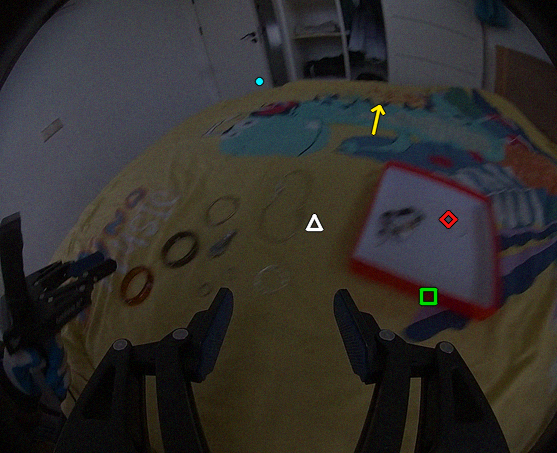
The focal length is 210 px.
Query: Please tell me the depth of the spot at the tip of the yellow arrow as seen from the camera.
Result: 0.596 meters
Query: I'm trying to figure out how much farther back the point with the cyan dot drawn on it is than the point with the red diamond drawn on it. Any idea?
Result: 1.254 meters
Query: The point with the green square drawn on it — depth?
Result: 0.192 meters
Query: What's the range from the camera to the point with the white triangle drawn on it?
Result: 0.314 meters
